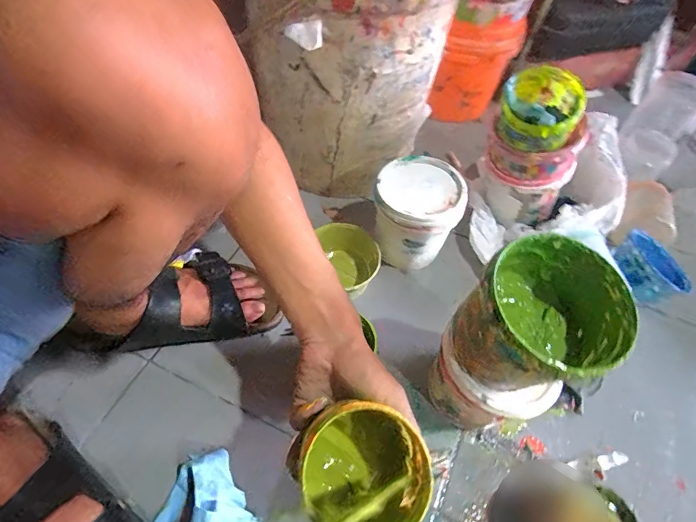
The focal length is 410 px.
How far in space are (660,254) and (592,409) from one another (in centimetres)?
26.9

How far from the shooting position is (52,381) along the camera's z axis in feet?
1.72

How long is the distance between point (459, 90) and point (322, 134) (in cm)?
35.2

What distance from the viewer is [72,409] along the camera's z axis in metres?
0.51

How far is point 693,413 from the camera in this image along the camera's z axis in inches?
21.23

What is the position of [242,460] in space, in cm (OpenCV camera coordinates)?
(-12.3, 23.3, 47.7)

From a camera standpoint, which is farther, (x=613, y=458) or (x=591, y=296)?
(x=613, y=458)

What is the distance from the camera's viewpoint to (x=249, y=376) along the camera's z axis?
53.6cm

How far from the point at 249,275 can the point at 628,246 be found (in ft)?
1.78

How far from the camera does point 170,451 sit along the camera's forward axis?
480mm

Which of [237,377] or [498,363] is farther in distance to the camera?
[237,377]

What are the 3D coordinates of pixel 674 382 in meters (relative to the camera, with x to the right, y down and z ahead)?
(0.449, 0.167, 0.562)

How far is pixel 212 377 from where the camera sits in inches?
20.88

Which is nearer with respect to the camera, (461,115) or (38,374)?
(38,374)

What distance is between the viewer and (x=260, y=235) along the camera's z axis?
0.37 metres

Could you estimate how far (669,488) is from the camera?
0.48 m

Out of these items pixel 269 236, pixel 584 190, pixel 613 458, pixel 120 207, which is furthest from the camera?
pixel 584 190

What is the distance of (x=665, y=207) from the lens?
2.110 feet

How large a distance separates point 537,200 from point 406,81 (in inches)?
10.49

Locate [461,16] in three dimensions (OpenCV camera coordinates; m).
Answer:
(0.192, -0.412, 0.690)

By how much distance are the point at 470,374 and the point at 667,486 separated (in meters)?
0.30

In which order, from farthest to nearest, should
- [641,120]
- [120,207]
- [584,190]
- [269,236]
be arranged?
[641,120], [584,190], [269,236], [120,207]

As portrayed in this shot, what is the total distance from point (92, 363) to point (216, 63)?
49.7 centimetres
